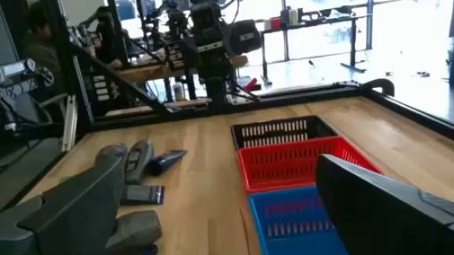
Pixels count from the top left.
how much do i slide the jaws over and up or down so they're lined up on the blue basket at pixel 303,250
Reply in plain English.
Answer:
You'd go 9.6 centimeters to the right and 17.4 centimeters down.
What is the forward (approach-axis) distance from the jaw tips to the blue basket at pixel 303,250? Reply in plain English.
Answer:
I'd say 14.1 centimeters.
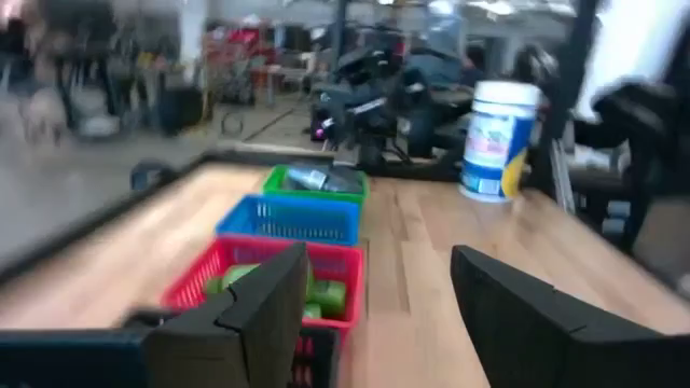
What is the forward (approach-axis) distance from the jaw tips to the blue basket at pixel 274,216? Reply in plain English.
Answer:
I'd say 33.1 centimeters.
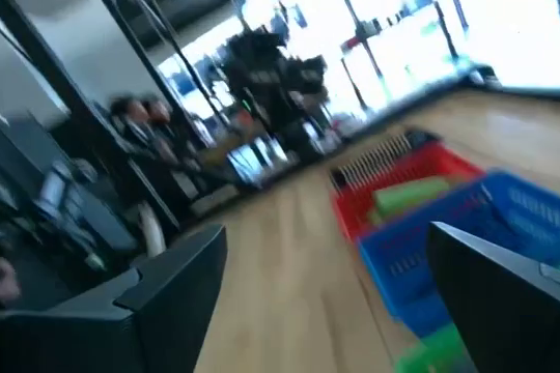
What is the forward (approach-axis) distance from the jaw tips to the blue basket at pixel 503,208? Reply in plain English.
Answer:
I'd say 19.2 centimeters.
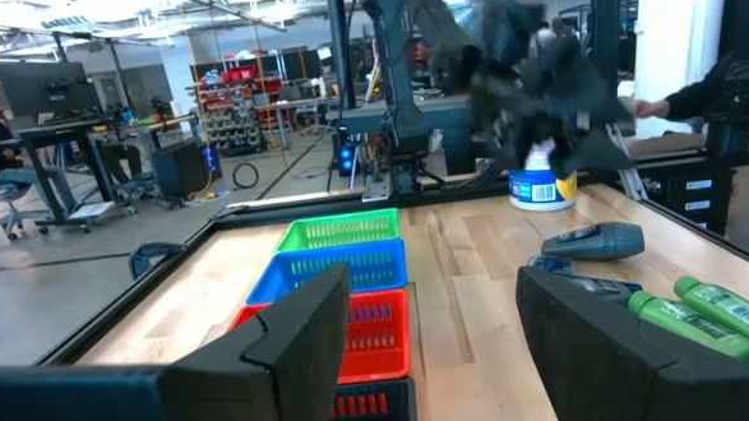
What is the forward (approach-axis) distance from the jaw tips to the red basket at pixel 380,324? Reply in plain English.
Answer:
I'd say 24.1 centimeters.
